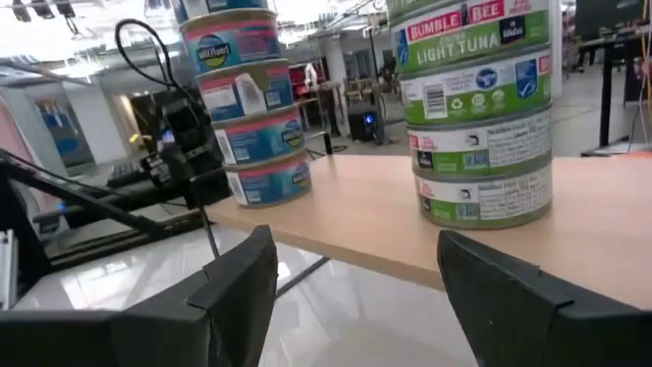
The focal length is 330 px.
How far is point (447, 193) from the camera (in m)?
0.196
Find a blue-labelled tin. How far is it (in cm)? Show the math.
Location: (246, 90)
Opposite edges: (204, 99), (289, 80)
Size in the image = √((289 − 204)² + (99 − 80)²) = 87 px
True size ≈ 7.8 cm
Depth = focal length × true size ÷ size in the image = 330 × 7.8 ÷ 87 = 29.6 cm
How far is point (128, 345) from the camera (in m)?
0.039
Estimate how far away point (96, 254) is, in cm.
74.3
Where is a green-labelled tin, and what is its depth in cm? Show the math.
Location: (494, 87)
Opposite edges: (472, 60), (486, 117)
Size in the image = √((486 − 472)² + (117 − 60)²) = 59 px
True size ≈ 2.9 cm
Depth = focal length × true size ÷ size in the image = 330 × 2.9 ÷ 59 = 16.2 cm
